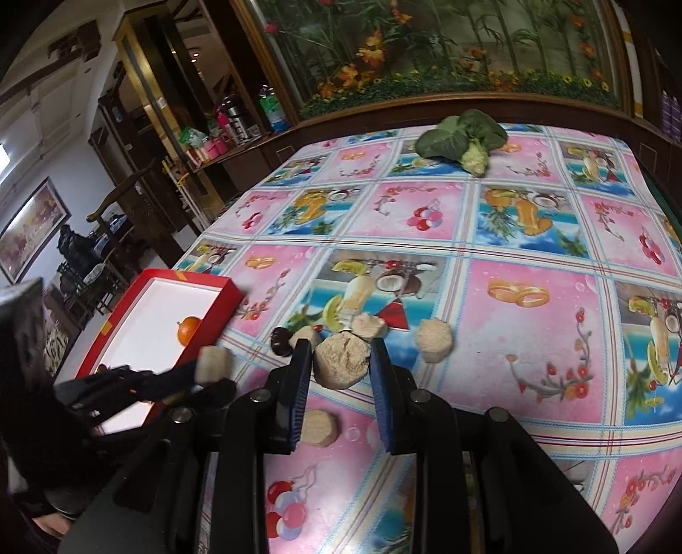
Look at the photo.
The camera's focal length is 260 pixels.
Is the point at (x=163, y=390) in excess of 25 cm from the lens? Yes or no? no
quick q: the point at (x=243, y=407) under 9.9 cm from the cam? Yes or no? yes
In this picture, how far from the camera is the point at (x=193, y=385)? Its depth is about 15.3 cm.
